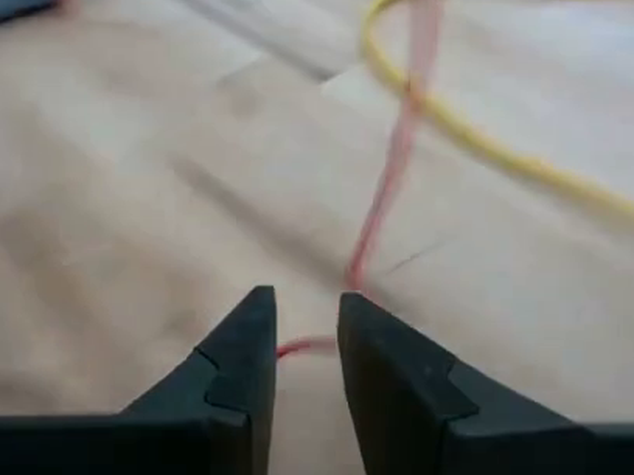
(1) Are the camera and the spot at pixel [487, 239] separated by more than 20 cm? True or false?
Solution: False.
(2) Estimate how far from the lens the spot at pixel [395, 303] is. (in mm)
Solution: 144 mm.
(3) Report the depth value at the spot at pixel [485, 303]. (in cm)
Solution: 14.6 cm.
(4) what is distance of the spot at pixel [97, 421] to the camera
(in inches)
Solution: 1.3 in.
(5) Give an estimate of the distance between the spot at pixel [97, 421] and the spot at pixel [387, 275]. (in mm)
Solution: 121 mm.
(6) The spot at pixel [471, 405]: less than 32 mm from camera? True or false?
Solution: False.
